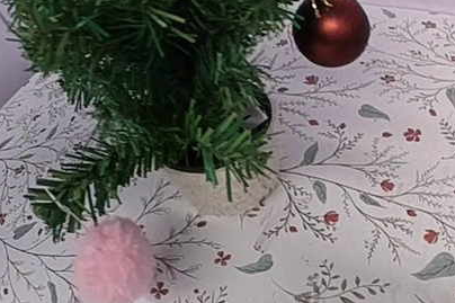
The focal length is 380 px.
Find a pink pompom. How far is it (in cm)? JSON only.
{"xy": [115, 265], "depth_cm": 24.0}
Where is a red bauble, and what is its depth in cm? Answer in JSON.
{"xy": [330, 34], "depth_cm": 19.9}
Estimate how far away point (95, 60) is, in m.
0.15
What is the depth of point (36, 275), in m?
0.33
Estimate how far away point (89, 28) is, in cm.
14.7
